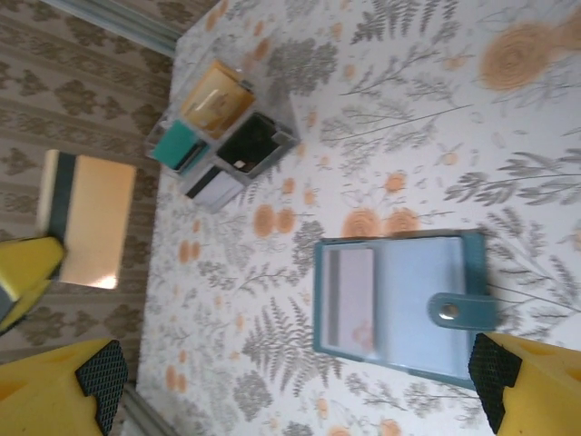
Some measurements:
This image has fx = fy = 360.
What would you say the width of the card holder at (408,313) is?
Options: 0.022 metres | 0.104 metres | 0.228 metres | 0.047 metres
0.104 metres
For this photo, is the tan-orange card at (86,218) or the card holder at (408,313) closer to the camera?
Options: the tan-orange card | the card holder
the tan-orange card
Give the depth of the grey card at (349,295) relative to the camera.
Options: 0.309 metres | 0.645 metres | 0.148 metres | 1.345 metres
0.309 metres
